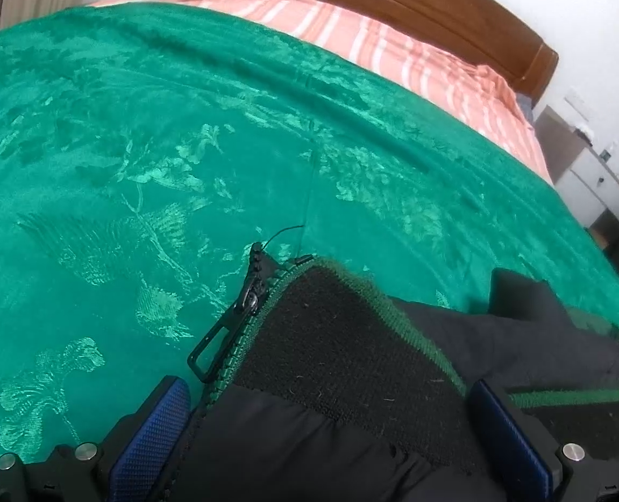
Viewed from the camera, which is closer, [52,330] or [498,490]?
[498,490]

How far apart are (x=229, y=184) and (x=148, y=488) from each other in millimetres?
174

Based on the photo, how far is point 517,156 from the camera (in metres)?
0.980

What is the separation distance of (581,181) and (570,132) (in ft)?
0.902

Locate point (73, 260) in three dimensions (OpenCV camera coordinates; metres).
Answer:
(-0.111, 0.001, 0.127)

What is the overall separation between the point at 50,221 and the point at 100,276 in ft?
0.151

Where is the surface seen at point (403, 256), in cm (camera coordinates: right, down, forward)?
(6.5, 0.3, 22.4)

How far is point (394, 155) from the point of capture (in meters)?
0.342

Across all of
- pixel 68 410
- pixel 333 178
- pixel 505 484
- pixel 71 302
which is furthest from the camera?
pixel 333 178

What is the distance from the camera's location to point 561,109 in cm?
144.8

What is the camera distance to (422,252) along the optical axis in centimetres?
23.5

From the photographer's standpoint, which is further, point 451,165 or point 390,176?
point 451,165

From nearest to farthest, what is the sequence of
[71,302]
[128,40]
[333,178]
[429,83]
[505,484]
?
[505,484]
[71,302]
[333,178]
[128,40]
[429,83]

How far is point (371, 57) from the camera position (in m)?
0.967

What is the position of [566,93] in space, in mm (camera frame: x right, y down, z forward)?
(1497, -1009, 1377)

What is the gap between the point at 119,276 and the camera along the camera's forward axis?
0.135 metres

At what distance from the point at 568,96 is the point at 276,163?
213.9 centimetres

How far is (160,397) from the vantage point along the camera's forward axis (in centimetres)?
8.5

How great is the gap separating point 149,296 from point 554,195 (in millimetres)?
1031

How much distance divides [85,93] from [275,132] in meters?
0.181

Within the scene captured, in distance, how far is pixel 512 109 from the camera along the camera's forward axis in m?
1.255

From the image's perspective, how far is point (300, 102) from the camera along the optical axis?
0.346 m
